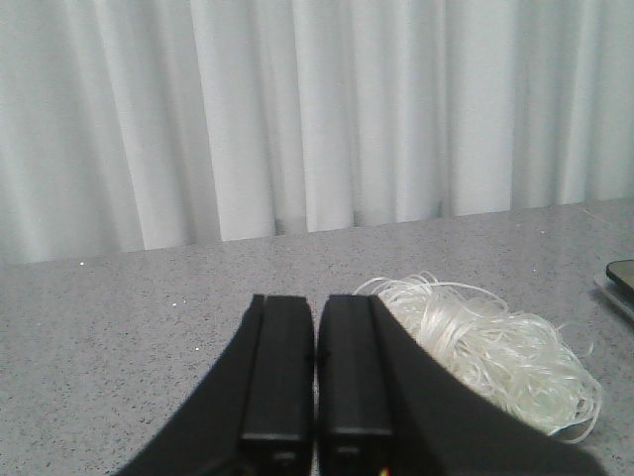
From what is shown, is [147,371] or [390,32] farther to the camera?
[390,32]

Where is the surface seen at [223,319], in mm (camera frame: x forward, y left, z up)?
(521, 101, -111)

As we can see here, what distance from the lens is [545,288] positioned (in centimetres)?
52.3

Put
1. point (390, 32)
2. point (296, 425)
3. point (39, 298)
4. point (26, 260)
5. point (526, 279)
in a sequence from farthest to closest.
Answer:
1. point (26, 260)
2. point (390, 32)
3. point (39, 298)
4. point (526, 279)
5. point (296, 425)

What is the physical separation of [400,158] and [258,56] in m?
0.25

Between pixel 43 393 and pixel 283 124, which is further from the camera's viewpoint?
pixel 283 124

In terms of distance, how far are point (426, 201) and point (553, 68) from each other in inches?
10.36

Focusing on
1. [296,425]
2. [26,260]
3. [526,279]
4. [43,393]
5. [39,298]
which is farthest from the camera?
[26,260]

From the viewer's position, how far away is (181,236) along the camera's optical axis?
0.75 metres

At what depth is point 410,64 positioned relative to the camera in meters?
0.66

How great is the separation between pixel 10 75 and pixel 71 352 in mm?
395

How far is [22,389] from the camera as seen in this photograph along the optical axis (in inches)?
17.41

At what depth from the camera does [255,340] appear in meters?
0.09

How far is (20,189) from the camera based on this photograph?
0.70 meters

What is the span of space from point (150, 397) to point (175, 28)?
1.586 ft

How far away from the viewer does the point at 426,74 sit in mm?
699

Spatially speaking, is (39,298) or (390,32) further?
(390,32)

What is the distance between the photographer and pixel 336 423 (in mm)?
76

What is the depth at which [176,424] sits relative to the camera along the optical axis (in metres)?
0.07

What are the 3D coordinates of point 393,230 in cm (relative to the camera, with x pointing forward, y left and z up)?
(71.7, -11.2, -2.1)

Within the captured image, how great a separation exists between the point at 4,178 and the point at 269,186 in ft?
1.21

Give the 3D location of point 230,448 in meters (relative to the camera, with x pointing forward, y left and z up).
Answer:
(0.064, 0.012, -0.031)

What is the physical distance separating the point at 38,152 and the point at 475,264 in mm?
610
